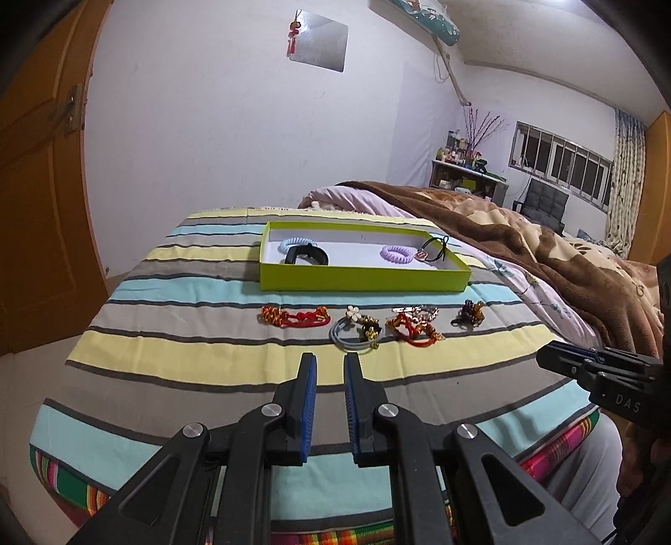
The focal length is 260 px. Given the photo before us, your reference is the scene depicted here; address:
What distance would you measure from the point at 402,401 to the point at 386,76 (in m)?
2.111

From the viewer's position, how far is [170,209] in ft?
3.571

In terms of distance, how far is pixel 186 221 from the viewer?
465 mm

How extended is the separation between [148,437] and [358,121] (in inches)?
75.12

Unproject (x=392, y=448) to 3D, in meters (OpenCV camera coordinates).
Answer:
(0.017, 0.045, 0.064)

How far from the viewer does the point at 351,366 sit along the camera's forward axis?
10.4 cm

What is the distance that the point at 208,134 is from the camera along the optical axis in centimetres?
100.4

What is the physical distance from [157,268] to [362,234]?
0.328 metres

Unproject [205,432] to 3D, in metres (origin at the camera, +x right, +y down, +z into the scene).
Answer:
(-0.038, 0.042, 0.062)

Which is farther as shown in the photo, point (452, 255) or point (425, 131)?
point (425, 131)

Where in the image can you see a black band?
[308,251]

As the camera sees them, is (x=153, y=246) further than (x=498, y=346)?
Yes

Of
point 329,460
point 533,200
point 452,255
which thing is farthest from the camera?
point 533,200

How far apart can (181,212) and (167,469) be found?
4.600ft

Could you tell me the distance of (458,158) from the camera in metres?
2.208

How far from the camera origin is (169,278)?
0.279 m

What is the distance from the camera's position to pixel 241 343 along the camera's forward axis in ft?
0.701

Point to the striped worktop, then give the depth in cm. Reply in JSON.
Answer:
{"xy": [188, 352], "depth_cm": 19.4}

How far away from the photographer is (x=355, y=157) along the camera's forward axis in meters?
1.649
